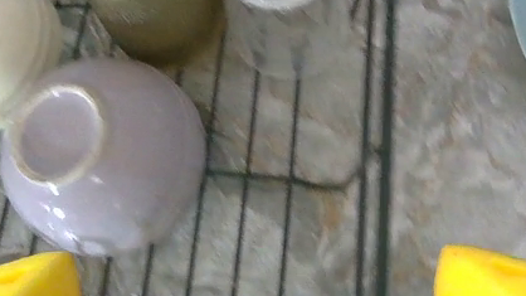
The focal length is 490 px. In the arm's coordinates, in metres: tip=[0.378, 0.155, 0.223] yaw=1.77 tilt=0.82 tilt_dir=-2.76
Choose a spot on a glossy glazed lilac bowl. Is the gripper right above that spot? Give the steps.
Glossy glazed lilac bowl: pixel (103, 156)
Going straight down, the gripper lands at: (328, 272)
Gap right in the image ≈ -0.096 m
Gap up in the image ≈ 0.054 m
Image right, in the arm's axes = (cos(yaw), sin(yaw)) = (cos(1.77), sin(1.77)) = (-0.198, 0.980)
Image up, in the arm's axes = (-sin(yaw), cos(yaw)) = (-0.980, -0.198)
Move = gap right · image right + gap up · image up = -0.096 · (-0.198, 0.980) + 0.054 · (-0.980, -0.198) = (-0.034, -0.105) m
Target = tip + move = (0.378, 0.155) + (-0.034, -0.105) = (0.344, 0.050) m
Distance to move = √((-0.034)² + (-0.105)²) = 0.110 m
Lined up (within 0.02 m)? 0.110 ≥ 0.02, so no
